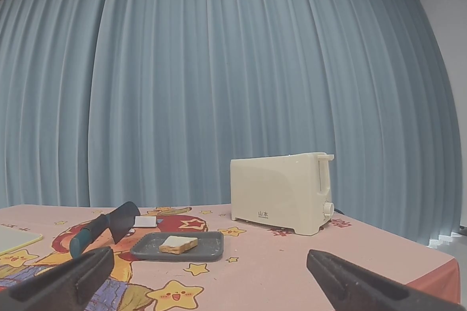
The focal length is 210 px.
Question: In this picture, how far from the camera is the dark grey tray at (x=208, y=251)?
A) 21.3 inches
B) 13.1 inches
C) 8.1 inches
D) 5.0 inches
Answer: B

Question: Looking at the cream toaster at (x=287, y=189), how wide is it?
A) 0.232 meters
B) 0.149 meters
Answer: B

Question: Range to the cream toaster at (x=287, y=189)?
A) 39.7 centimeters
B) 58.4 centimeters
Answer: A

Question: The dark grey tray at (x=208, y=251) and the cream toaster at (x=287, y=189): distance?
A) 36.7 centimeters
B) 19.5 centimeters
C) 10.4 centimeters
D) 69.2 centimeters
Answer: B

